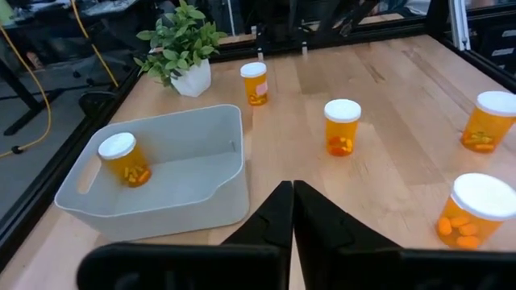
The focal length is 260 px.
Q: How much does the orange pill bottle at (121, 153) measure along its longest side? Use a full sentence.
A: In the real world, the longest dimension of the orange pill bottle at (121, 153) is about 7.5 centimetres.
Q: distance the orange pill bottle at (121, 153) and the white pot at (192, 83)
Use a full sentence.
A: The vector from the orange pill bottle at (121, 153) to the white pot at (192, 83) has a length of 22.0 centimetres.
Q: What's the depth to the white pot? Use a full sentence.
A: The camera sees the white pot at a depth of 49.7 centimetres.
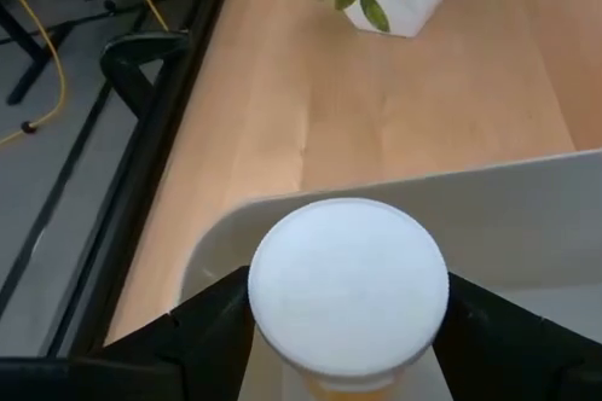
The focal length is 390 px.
Q: distance the white pot at (415, 15) and the white cap at (347, 285)
Use a full sentence.
A: The vector from the white pot at (415, 15) to the white cap at (347, 285) has a length of 22.8 centimetres.
Q: What's the depth to the white pot? Use a full sentence.
A: The camera sees the white pot at a depth of 25.0 centimetres.
